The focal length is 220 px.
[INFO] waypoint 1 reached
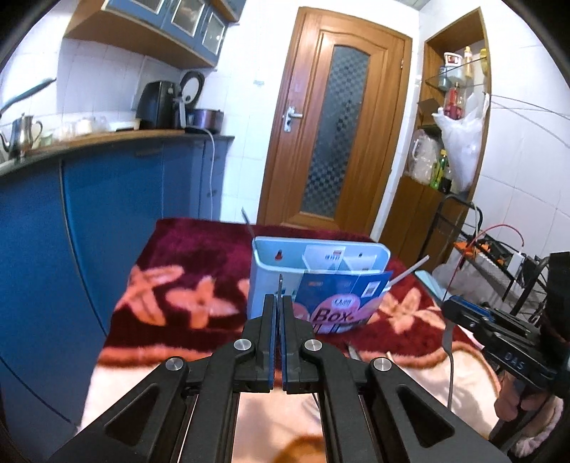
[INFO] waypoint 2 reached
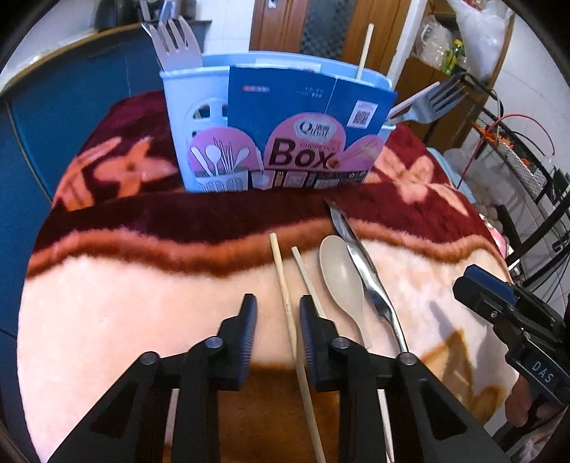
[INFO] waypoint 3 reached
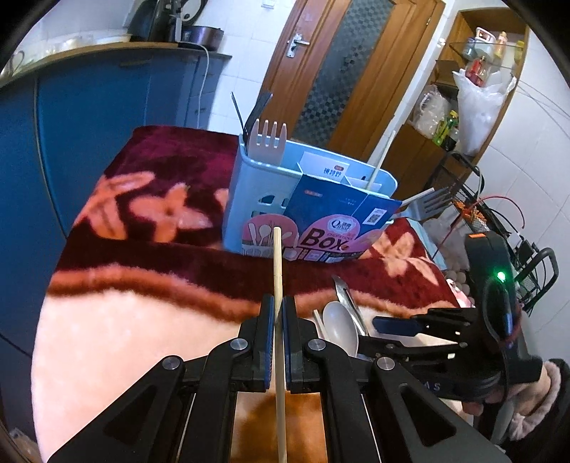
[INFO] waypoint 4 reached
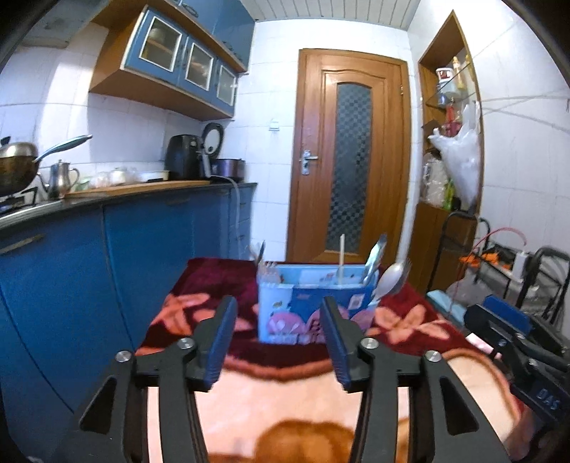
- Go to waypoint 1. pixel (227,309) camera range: 11.5 inches
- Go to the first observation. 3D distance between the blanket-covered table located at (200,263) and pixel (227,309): 4.3 inches
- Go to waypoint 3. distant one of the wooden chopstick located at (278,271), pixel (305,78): pixel (305,78)
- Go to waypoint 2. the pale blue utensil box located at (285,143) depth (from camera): 5.8 inches
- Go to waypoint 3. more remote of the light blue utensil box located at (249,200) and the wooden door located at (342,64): the wooden door
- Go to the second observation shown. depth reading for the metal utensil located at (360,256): 6.0 inches
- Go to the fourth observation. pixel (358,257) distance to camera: 62.6 inches
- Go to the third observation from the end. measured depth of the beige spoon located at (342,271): 5.6 inches
